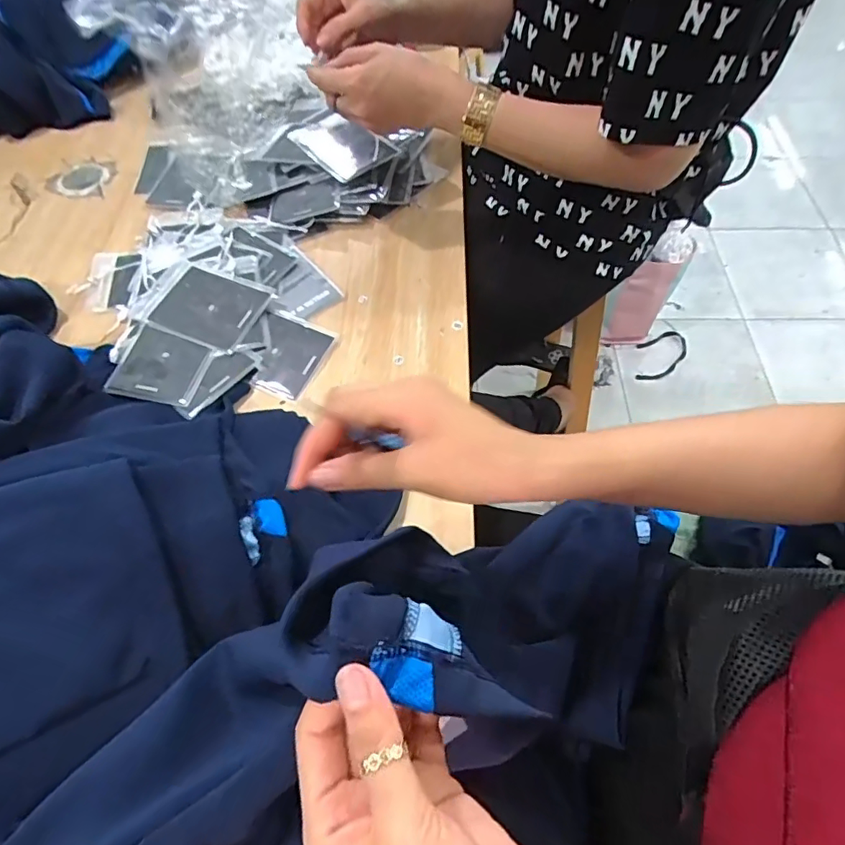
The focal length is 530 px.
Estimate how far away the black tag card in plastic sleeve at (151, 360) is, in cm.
52.3
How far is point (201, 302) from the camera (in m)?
0.553
